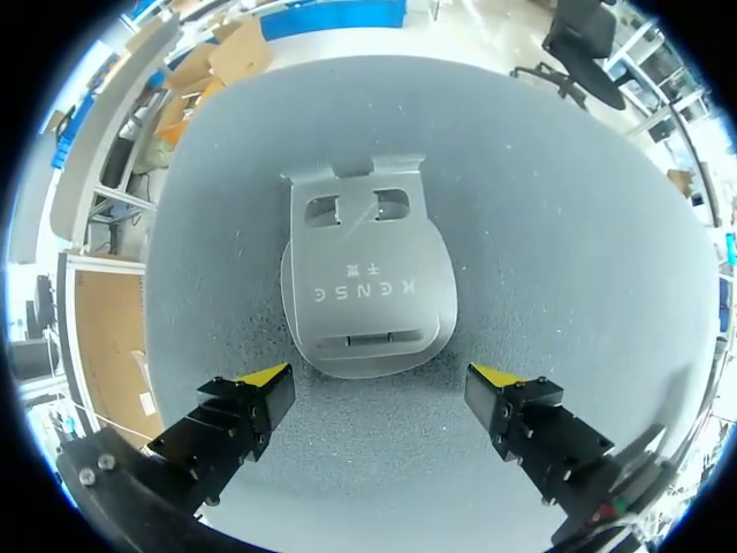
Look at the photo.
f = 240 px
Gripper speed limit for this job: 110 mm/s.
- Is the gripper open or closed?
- It is open.
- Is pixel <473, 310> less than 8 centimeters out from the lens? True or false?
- false
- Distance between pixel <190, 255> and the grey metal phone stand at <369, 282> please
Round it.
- 12 centimeters
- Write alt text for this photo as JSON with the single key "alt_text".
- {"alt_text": "Fisheye view of a grey metal object with printed lettering on a grey surface, with two black and yellow gripper fingers in front of it and a cluttered room behind."}
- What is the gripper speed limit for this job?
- 110 mm/s
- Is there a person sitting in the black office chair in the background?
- No, the chair is empty.
